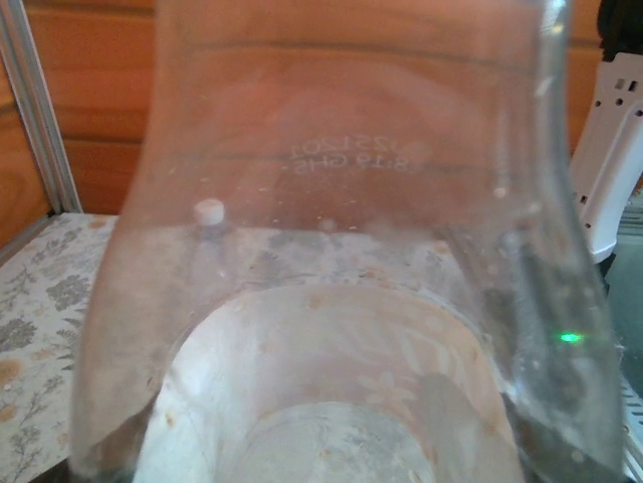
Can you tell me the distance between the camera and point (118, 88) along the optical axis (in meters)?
0.652

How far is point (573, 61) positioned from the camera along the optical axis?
56.7 cm

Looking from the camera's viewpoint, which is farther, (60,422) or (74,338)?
(74,338)

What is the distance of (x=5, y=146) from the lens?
0.623 m

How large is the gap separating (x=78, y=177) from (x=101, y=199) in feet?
0.182

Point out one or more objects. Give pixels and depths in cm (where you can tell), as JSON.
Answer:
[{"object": "white cap", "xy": [209, 211]}, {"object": "patterned table", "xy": [30, 301], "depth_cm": 51.0}]

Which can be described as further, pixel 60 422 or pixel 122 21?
pixel 122 21

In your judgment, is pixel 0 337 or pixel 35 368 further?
pixel 0 337

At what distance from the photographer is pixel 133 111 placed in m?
0.670

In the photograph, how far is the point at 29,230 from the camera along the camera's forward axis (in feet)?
2.185

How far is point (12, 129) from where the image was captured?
0.634 m

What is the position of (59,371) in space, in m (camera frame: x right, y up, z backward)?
(-0.287, -0.143, -0.424)

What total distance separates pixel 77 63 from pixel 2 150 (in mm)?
182

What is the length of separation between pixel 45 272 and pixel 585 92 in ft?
2.776

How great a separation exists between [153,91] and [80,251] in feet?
0.937

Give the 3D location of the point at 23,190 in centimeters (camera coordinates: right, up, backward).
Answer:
(-51.4, 8.6, -66.7)

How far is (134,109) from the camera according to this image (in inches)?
26.31

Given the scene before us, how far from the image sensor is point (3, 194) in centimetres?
62.5
